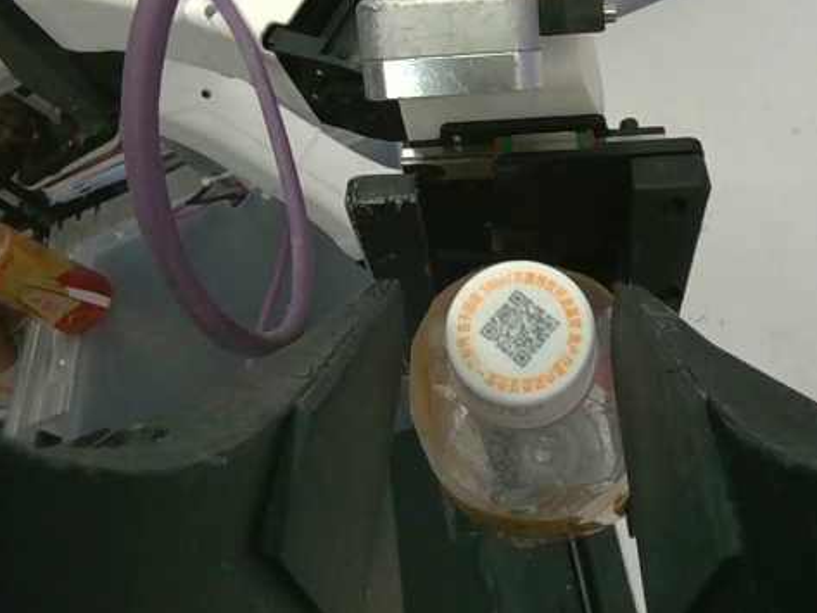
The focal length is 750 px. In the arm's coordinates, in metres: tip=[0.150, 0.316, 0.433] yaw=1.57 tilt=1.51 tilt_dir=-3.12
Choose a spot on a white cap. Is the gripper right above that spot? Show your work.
White cap: at (517, 323)
Where the gripper would land: (504, 297)
Offset right in the image ≈ 0.003 m
Offset up in the image ≈ -0.006 m
Image right, in the arm's axes = (cos(yaw), sin(yaw)) = (cos(1.57), sin(1.57)) = (0.001, 1.000)
Image up, in the arm's axes = (-sin(yaw), cos(yaw)) = (-1.000, 0.001)
Move = offset right × image right + offset up × image up = 0.003 × (0.001, 1.000) + (-0.006) × (-1.000, 0.001) = (0.006, 0.003) m
New position = tip + move = (0.150, 0.316) + (0.006, 0.003) = (0.156, 0.319) m
Length of the move = √(0.006² + 0.003²) = 0.007 m
Lined up (within 0.02 m)? 0.007 < 0.02, so yes
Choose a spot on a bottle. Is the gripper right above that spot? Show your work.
Bottle: at (512, 401)
Where the gripper would land: (504, 297)
Offset right in the image ≈ 0.001 m
Offset up in the image ≈ -0.020 m
Image right, in the arm's axes = (cos(yaw), sin(yaw)) = (cos(1.57), sin(1.57)) = (0.001, 1.000)
Image up, in the arm's axes = (-sin(yaw), cos(yaw)) = (-1.000, 0.001)
Move = offset right × image right + offset up × image up = 0.001 × (0.001, 1.000) + (-0.020) × (-1.000, 0.001) = (0.020, 0.001) m
New position = tip + move = (0.150, 0.316) + (0.020, 0.001) = (0.170, 0.317) m
Length of the move = √(0.020² + 0.001²) = 0.02002 m
Lined up (within 0.02 m)? 0.02002 ≥ 0.02, so no
